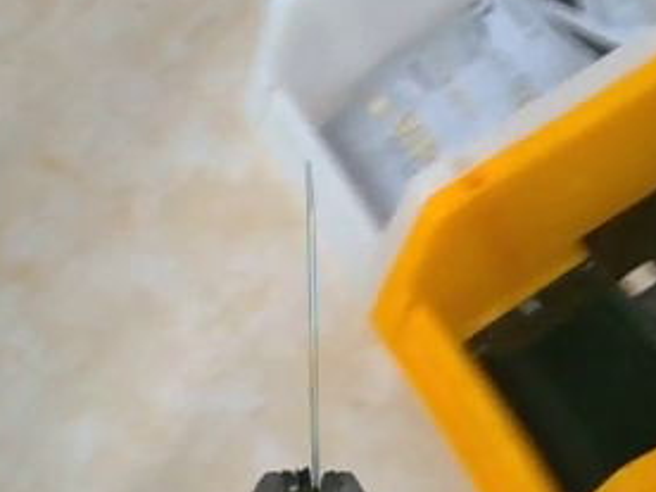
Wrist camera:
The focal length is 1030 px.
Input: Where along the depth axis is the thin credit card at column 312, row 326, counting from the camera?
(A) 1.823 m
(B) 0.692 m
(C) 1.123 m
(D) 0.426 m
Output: D
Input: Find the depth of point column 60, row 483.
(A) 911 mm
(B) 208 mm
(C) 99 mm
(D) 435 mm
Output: D
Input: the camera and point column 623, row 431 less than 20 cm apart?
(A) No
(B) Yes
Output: A
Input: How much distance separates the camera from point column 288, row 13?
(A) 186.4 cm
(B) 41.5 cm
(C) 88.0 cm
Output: B
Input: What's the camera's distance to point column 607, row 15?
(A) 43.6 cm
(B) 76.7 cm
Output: A
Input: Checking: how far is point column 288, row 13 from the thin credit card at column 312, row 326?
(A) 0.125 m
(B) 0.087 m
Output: A
